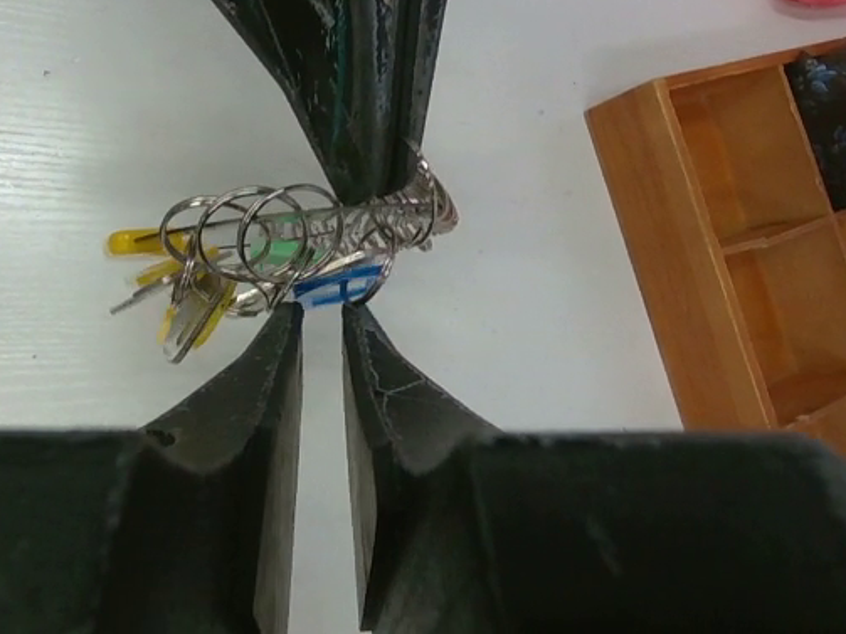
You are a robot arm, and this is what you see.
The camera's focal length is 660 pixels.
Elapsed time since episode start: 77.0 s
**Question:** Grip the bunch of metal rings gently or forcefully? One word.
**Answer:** Gently

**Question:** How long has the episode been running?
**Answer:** The episode has been running for 77.0 s.

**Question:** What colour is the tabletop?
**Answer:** The tabletop is white.

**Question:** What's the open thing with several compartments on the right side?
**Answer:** It's a wooden organizer box with divided sections.

